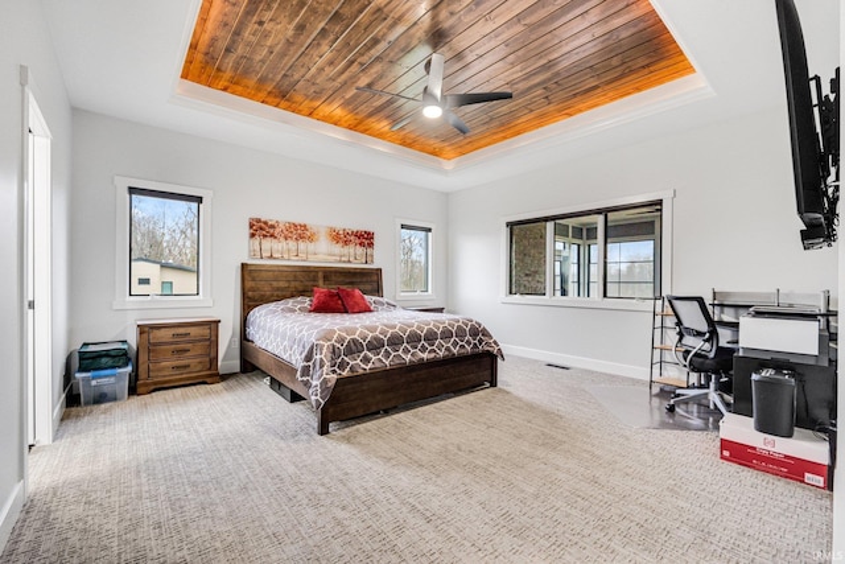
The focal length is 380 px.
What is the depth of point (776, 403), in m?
2.219
